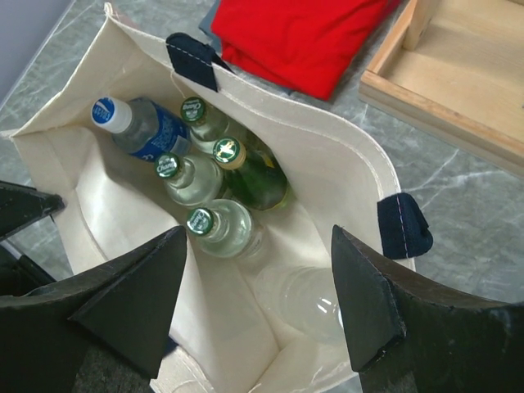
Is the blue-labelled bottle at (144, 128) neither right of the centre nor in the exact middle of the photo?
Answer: Yes.
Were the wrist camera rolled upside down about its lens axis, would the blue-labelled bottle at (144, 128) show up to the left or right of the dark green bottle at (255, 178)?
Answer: Right.
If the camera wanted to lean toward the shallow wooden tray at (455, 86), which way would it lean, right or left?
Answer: Right.
